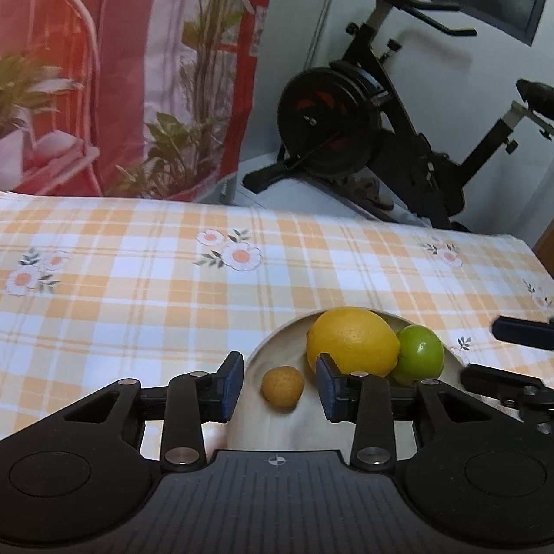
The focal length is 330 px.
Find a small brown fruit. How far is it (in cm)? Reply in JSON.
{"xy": [283, 387], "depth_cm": 19.7}
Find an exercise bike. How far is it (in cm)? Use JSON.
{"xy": [372, 132], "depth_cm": 107.5}
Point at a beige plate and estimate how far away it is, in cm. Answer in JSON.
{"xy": [271, 350], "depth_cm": 21.7}
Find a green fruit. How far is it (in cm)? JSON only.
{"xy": [421, 352], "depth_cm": 21.2}
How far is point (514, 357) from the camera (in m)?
0.280
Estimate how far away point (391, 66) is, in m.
1.118
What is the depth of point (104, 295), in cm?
24.4
